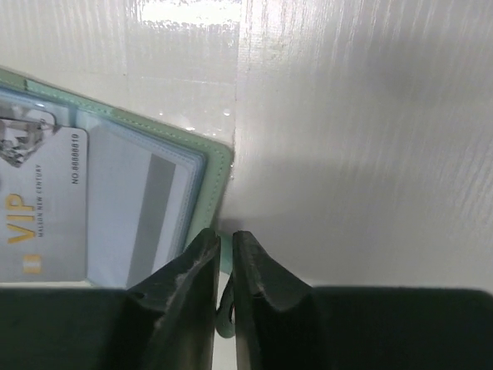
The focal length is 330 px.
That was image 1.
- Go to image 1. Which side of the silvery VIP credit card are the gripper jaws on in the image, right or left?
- Right.
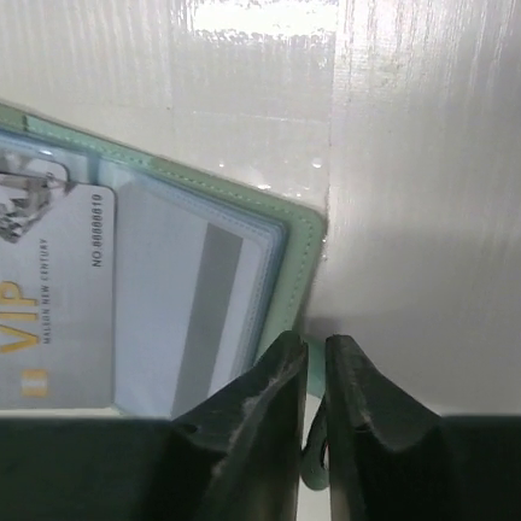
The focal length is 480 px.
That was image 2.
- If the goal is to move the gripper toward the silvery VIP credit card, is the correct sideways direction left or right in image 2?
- Left.
